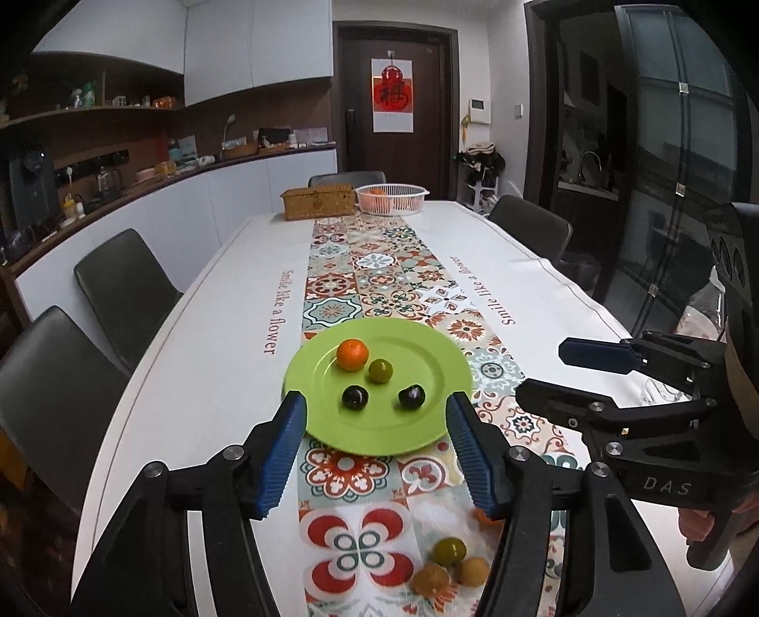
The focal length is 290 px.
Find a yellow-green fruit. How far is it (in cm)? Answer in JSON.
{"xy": [449, 551], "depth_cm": 16.7}
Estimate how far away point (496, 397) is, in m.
0.319
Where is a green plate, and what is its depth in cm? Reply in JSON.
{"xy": [422, 356], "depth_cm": 37.4}
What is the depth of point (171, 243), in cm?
112.7
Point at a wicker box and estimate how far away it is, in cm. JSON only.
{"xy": [330, 200], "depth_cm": 93.1}
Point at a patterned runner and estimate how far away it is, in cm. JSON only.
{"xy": [375, 517], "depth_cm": 21.4}
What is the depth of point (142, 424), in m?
0.277
